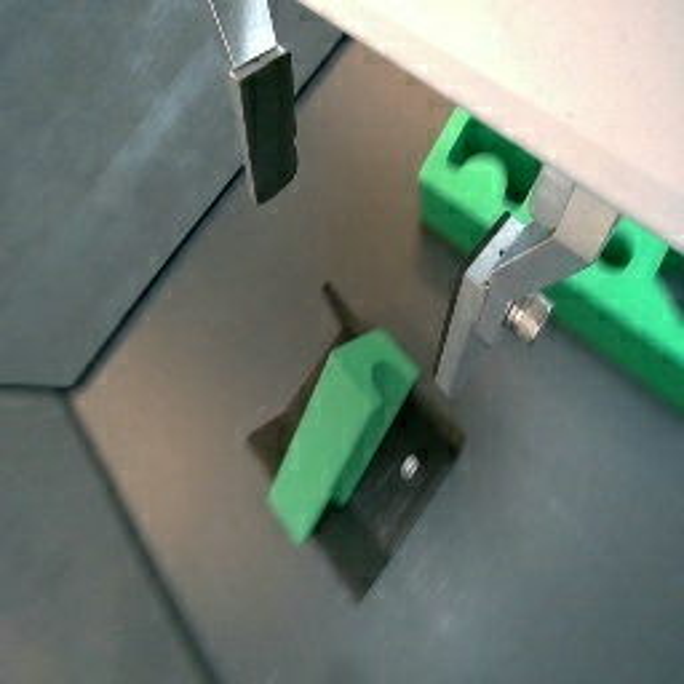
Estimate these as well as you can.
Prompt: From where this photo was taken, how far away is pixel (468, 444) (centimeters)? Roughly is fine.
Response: 31cm.

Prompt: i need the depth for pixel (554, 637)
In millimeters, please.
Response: 276mm.

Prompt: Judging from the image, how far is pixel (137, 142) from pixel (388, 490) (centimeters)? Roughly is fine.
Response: 32cm.

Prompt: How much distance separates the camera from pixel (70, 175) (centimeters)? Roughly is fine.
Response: 37cm.

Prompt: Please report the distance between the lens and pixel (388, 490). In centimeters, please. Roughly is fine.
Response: 31cm.

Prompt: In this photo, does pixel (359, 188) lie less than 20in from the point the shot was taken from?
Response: Yes.

